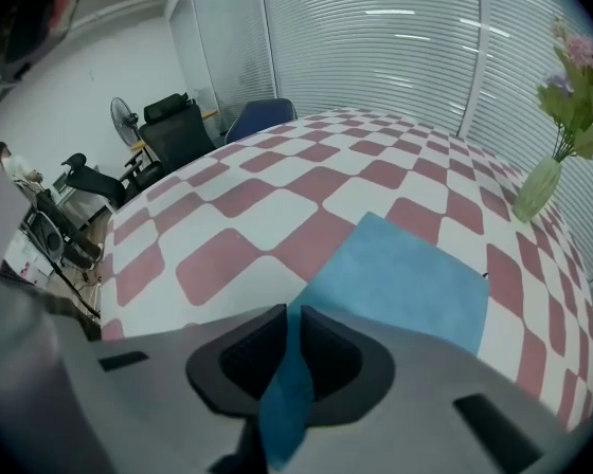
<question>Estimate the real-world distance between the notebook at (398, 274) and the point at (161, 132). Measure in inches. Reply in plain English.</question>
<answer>The point at (161, 132) lies at a distance from the notebook at (398, 274) of about 64.1 inches.</answer>
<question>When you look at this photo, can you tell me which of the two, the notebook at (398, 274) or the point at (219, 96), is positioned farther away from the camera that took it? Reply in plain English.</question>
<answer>Between the notebook at (398, 274) and the point at (219, 96), the more distant from the lens is the point at (219, 96).</answer>
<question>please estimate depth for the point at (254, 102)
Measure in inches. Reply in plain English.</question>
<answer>Along the camera's viewing axis, the point at (254, 102) is 24.1 inches out.</answer>
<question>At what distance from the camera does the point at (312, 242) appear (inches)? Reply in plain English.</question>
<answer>From where the picture was taken, the point at (312, 242) is about 6.3 inches away.</answer>
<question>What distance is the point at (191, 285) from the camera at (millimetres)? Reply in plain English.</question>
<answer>The point at (191, 285) sits 138 millimetres from the camera.</answer>
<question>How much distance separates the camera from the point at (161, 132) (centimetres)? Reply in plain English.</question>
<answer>The camera is separated from the point at (161, 132) by 87.6 centimetres.</answer>
